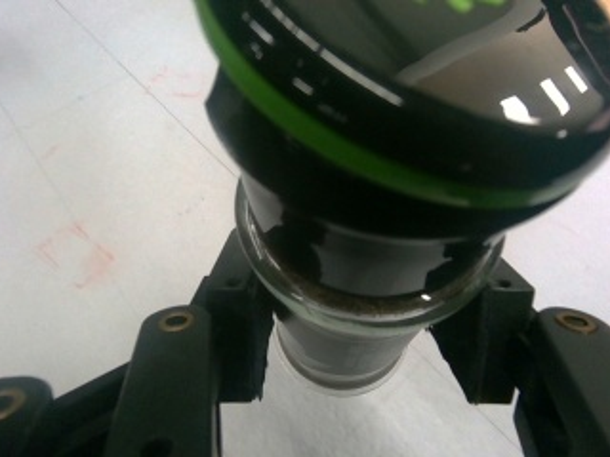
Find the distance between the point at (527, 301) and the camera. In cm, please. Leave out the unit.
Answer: 7.4
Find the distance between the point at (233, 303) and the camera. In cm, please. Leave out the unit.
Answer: 7.5
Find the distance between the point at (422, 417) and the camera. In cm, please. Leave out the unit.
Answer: 17.6
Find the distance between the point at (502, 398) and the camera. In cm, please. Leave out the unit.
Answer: 7.7
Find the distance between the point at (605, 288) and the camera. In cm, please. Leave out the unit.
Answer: 19.8
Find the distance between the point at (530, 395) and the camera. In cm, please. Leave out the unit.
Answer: 6.8
